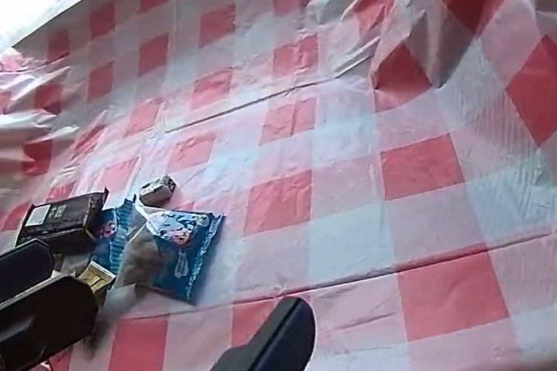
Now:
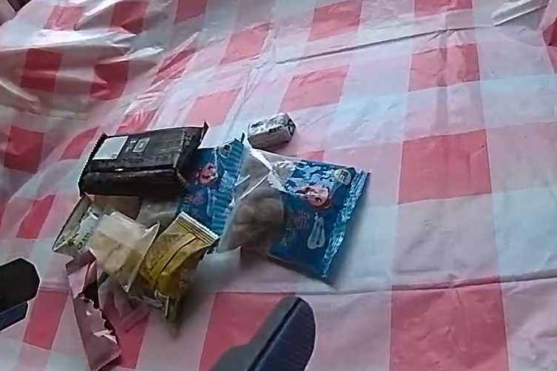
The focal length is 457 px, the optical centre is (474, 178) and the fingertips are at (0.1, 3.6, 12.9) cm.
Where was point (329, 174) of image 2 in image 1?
[192, 219]
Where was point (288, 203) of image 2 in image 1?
[159, 244]
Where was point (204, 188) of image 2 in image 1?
[106, 240]
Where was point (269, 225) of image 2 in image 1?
[151, 263]
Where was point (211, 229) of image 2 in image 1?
[111, 271]
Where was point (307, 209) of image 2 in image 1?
[173, 247]
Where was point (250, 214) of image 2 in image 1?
[135, 256]
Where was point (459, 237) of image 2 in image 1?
[282, 258]
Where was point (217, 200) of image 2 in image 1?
[114, 249]
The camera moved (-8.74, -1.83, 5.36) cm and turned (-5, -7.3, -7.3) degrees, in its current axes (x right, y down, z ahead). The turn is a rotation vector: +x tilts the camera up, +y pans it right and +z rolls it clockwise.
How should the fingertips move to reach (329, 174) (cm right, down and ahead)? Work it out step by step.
In image 1: (192, 219)
Lens distortion: too large to triangulate
Depth by eye ≈ 26.8 cm
Right of the camera ≈ -8.8 cm
Down from the camera ≈ -0.3 cm
From the fingertips = (right, down, depth) - fingertips = (-8.8, -0.3, 26.8) - (0.1, 3.6, 12.9) = (-8.9, -3.9, 13.9) cm
Would the fingertips close on that exact spot? no
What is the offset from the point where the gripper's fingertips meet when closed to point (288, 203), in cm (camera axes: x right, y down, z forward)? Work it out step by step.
In image 1: (159, 244)
Lens distortion: too large to triangulate
Depth by eye ≈ 24.3 cm
Right of the camera ≈ -10.6 cm
Down from the camera ≈ 1.4 cm
From the fingertips = (right, down, depth) - fingertips = (-10.6, 1.4, 24.3) - (0.1, 3.6, 12.9) = (-10.7, -2.2, 11.4) cm
Would the fingertips close on that exact spot? no
